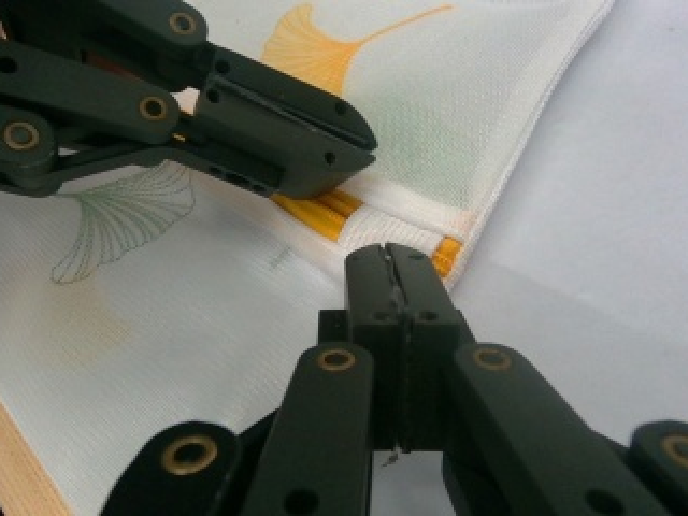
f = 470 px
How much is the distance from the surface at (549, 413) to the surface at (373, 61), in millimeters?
112 millimeters.
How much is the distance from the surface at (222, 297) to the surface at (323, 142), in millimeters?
53 millimeters.
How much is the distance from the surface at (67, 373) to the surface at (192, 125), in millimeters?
90 millimeters.
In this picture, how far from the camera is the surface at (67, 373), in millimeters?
137 millimeters.
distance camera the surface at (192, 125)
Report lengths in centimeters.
9.5 centimeters.
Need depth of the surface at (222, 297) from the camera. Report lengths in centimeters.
12.7 centimeters.
